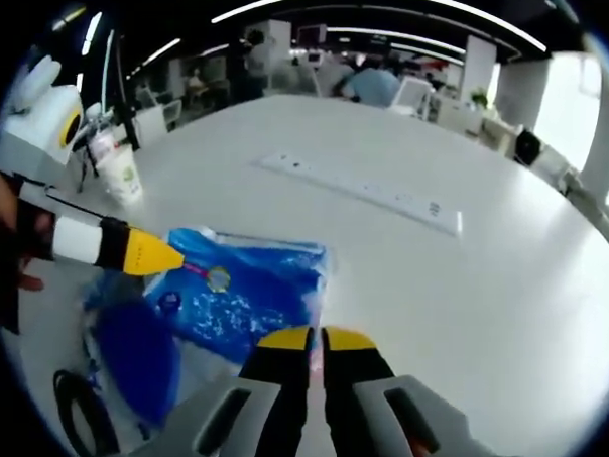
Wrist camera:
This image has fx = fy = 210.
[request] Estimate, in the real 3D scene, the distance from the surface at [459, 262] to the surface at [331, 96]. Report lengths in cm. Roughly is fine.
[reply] Around 217 centimeters.
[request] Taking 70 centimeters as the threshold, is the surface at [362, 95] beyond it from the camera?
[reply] yes
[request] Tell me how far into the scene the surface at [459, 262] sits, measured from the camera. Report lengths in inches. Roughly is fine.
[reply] The depth is 7 inches.
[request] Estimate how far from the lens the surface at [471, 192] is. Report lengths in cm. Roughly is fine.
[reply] Somewhere near 27 centimeters.
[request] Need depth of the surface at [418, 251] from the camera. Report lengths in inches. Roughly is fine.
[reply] Around 7 inches.
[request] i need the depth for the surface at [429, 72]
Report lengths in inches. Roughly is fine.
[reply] Maybe 122 inches.
